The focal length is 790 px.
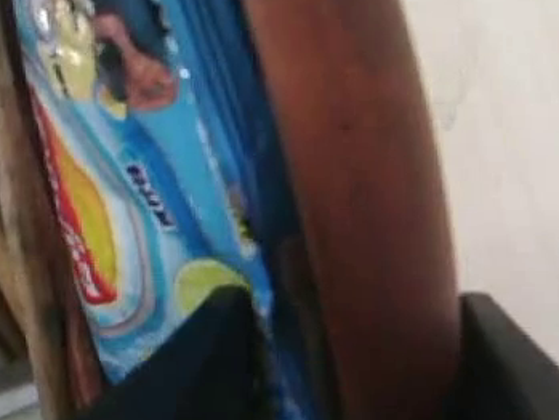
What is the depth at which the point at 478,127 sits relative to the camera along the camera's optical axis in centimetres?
21.7

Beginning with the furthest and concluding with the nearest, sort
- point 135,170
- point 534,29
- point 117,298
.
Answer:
point 534,29, point 117,298, point 135,170

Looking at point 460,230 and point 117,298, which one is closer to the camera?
point 117,298

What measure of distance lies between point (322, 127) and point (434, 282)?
0.024 meters

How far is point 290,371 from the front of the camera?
0.355 feet

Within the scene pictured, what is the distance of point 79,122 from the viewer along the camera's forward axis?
12.4 centimetres

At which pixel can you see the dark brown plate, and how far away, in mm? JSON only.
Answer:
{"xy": [330, 119], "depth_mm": 82}

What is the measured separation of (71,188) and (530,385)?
8.2 cm

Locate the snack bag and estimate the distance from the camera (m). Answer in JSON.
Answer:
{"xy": [106, 119], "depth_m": 0.118}

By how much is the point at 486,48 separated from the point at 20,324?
138mm

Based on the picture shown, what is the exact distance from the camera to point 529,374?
0.299 ft

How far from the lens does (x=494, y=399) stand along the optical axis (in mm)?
94

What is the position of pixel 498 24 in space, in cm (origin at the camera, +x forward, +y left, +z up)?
(21.5, -6.2, 5.2)

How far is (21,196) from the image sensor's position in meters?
0.152

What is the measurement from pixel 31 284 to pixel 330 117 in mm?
97

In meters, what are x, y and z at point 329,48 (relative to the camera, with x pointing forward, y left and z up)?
(0.080, -0.005, 0.017)

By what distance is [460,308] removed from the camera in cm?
10.8

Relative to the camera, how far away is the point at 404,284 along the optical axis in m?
0.090

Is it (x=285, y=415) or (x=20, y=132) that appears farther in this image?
(x=20, y=132)
